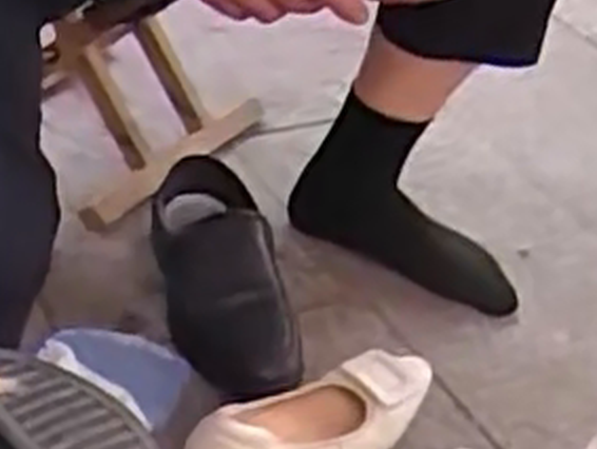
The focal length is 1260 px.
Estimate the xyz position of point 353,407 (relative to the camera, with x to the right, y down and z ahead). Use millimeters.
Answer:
(42, 146, 1020)

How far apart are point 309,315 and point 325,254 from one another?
133 millimetres

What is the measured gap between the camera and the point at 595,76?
1.522 metres

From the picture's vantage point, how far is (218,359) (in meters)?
1.038

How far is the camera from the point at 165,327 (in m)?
1.080

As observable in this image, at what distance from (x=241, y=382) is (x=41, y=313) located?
8.04 inches

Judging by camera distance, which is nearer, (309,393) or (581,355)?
(309,393)

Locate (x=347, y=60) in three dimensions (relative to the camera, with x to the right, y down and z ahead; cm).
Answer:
(5.2, -18.0, 138.8)

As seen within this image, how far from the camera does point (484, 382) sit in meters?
1.100

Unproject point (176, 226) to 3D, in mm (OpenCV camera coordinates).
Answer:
(-115, 2, 1175)

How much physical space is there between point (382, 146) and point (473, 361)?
0.206 m

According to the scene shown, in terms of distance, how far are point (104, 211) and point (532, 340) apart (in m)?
0.410

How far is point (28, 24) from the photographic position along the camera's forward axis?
91.8 centimetres

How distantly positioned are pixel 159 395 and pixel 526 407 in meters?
0.326

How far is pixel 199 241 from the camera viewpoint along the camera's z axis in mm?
1094

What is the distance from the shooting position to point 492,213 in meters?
1.289

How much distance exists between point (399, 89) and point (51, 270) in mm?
349

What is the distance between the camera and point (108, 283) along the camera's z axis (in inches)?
44.31

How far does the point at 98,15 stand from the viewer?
1105 millimetres
